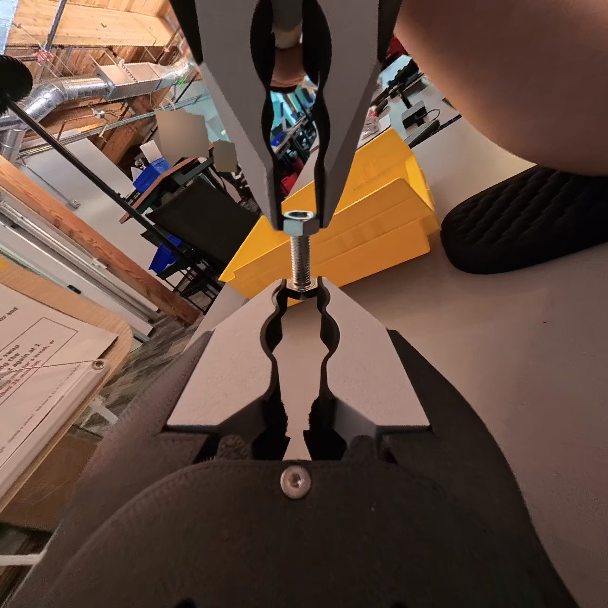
Prompt: distance from camera to point x=604, y=46? (in centimeters)
Response: 15.0

Prompt: Estimate the camera's range to point x=166, y=8. (in centimeters)
Response: 438.5

Prompt: What's the camera depth reading for point x=57, y=185? (in centimeters)
Response: 406.7

Prompt: Give me the range from the camera to point x=78, y=382. (in centimeters)
Response: 27.5

